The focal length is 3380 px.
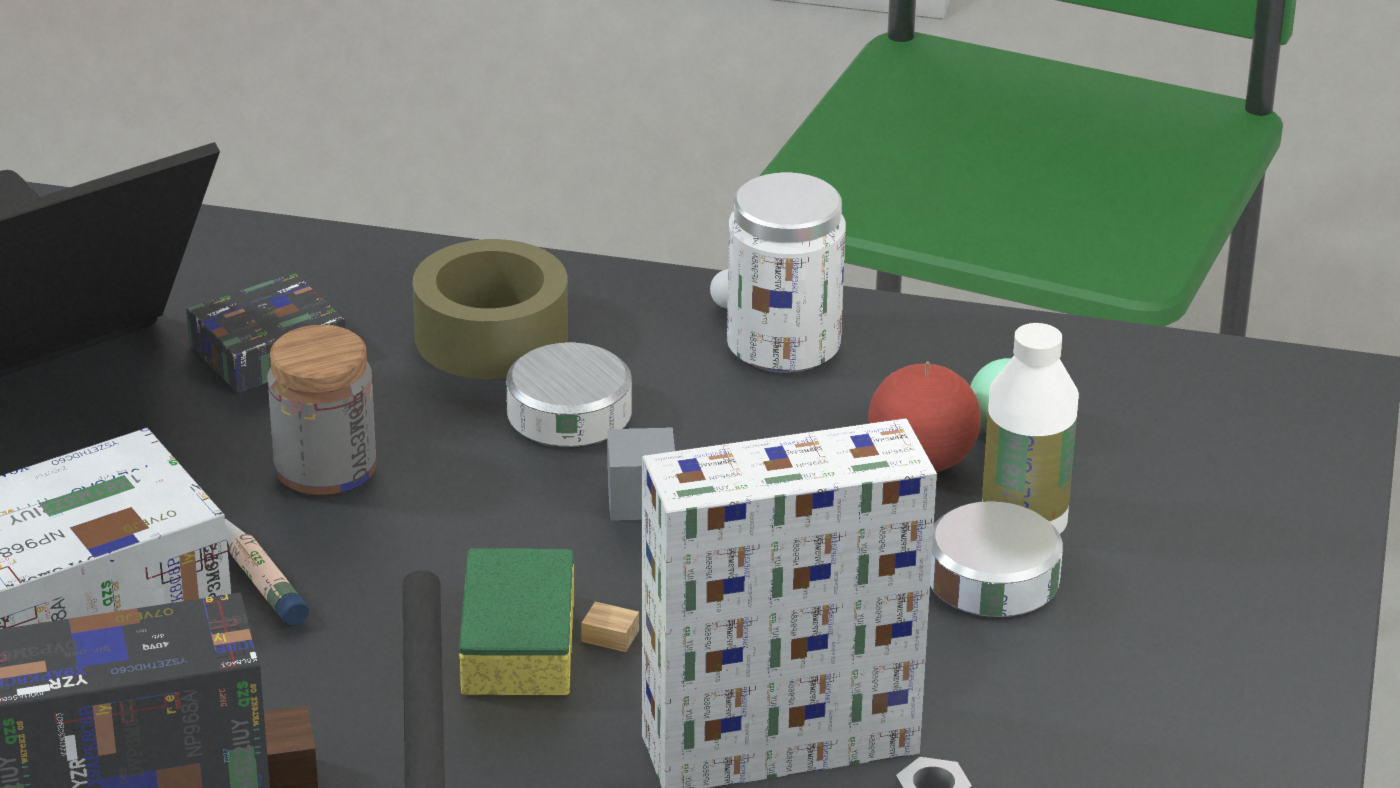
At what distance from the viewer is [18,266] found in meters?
2.209

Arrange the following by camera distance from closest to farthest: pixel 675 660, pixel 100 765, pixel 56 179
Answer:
1. pixel 100 765
2. pixel 675 660
3. pixel 56 179

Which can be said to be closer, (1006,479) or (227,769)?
(227,769)

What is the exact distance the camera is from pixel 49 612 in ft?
6.736

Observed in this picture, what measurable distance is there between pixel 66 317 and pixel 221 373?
11.2 centimetres

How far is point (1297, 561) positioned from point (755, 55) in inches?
91.40

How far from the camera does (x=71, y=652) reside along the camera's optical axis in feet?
5.830

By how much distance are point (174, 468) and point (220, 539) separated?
63 millimetres

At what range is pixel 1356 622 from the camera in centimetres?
212.7

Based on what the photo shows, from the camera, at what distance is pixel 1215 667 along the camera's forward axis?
2088 millimetres

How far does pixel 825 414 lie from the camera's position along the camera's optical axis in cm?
231.4

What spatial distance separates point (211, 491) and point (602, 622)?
0.306 m

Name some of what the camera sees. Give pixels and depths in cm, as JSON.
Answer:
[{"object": "box", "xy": [785, 603], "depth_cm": 192.5}, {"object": "bottle", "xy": [1032, 428], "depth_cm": 214.3}]

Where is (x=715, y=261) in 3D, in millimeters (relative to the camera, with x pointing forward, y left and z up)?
(3989, -18, 157)

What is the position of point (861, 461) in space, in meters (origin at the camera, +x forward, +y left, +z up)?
(1.909, -0.091, -0.038)

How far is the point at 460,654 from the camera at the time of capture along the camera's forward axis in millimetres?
2043

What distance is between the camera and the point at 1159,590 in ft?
7.063

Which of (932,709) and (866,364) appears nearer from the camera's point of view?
(932,709)
